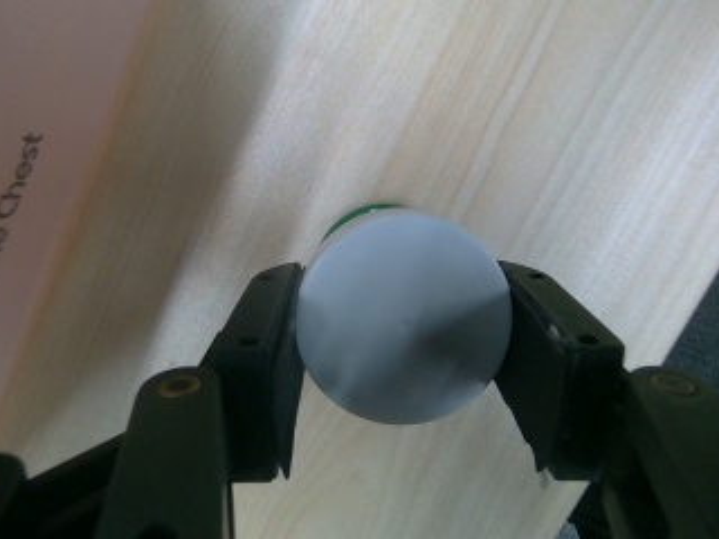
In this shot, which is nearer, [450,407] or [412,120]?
[450,407]

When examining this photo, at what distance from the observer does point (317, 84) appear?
0.455 ft

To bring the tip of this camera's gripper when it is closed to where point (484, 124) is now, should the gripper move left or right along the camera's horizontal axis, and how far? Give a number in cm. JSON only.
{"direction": "right", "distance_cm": 2.9}

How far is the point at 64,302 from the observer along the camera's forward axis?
0.144m

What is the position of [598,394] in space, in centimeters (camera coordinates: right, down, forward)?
(3.6, 1.9, 7.4)

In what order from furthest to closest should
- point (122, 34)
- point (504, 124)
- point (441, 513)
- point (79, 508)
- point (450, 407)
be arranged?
point (441, 513)
point (504, 124)
point (122, 34)
point (450, 407)
point (79, 508)

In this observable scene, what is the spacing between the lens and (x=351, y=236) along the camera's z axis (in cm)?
8.7

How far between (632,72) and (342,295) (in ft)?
0.387

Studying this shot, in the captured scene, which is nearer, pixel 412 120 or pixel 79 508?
pixel 79 508

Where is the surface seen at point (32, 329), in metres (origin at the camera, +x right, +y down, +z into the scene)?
(-0.098, 0.018, 0.144)

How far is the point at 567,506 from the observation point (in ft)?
0.551

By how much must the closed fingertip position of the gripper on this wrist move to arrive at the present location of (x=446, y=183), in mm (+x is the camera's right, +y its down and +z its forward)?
(18, -33, 32)

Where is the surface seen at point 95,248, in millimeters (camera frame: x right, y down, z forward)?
(-78, -6, 142)

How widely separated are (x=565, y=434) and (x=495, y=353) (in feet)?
0.063

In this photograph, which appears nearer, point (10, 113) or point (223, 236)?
point (10, 113)

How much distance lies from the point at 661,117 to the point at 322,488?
157 mm

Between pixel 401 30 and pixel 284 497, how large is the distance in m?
0.150

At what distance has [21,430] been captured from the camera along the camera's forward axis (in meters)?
0.151

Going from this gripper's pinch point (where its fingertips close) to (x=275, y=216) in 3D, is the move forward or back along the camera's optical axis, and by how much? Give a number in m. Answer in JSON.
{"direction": "forward", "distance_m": 0.031}

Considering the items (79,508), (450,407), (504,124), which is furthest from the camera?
(504,124)

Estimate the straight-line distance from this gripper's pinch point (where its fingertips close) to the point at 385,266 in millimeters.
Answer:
28

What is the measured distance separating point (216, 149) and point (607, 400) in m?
0.116

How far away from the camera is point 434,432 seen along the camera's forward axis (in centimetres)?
16.1

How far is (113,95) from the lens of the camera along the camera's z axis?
0.132m

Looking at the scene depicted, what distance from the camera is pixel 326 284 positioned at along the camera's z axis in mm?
88

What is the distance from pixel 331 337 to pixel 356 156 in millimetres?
71

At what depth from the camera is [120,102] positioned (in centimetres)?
13.4
